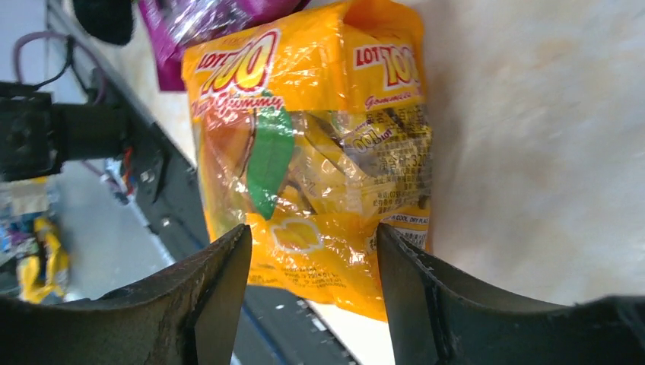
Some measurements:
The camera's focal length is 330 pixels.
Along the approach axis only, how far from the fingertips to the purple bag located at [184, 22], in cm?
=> 12
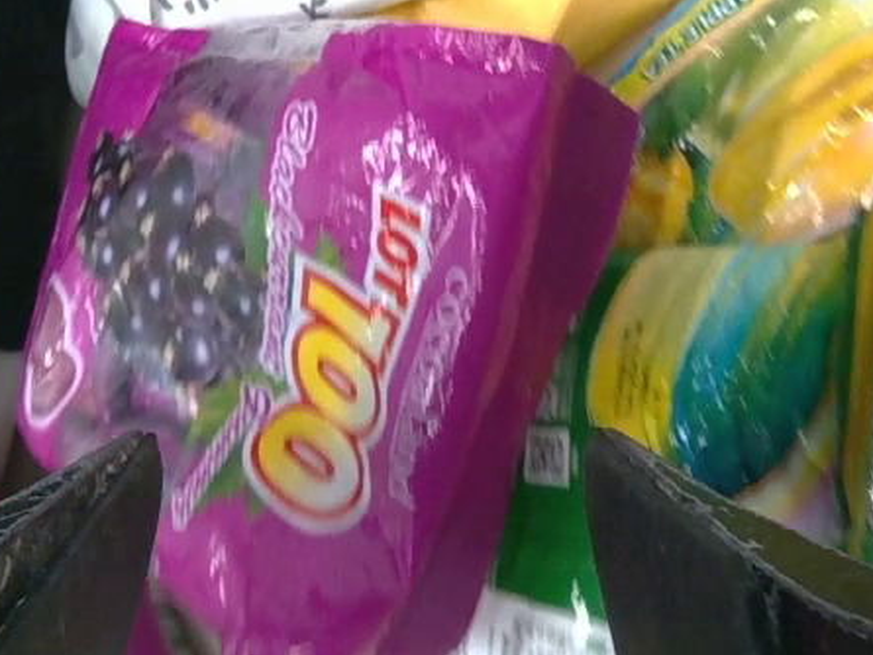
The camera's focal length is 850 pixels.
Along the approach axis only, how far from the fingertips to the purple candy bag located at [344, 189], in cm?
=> 5
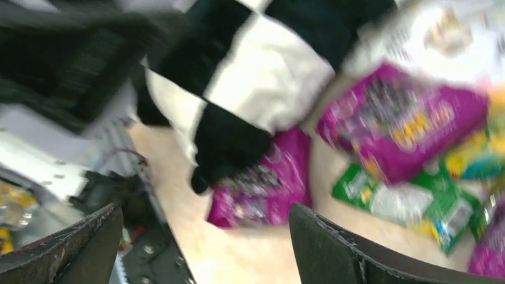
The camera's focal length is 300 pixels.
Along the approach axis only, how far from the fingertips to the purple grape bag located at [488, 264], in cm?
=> 3
